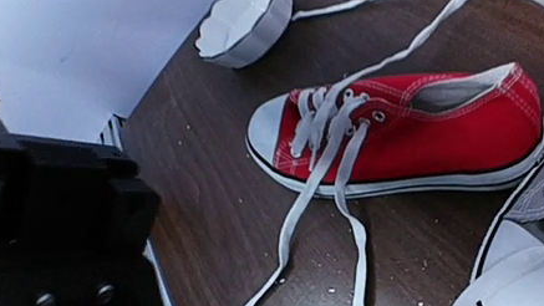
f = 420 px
Relative to the camera, the white scalloped bowl sits at a depth of 45.2 cm.
As the crow flies, the white scalloped bowl at x=248, y=18 to the red sneaker at x=433, y=129 is 29.8 cm.
A gripper closing on the red sneaker at x=433, y=129 needs an opening of about 7.7 cm.
